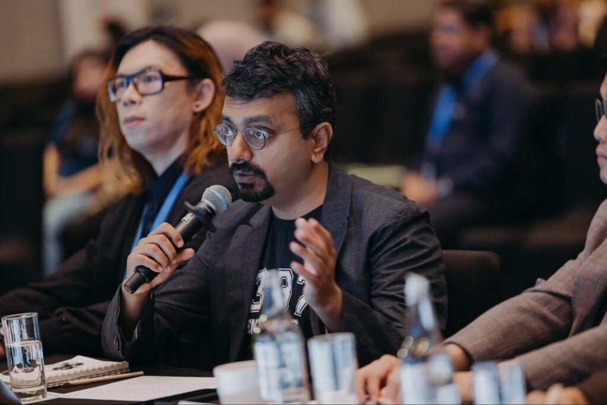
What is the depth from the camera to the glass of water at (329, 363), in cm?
385.4
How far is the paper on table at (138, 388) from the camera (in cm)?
414.6
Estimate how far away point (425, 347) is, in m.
3.786
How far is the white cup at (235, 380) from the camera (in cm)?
391.5
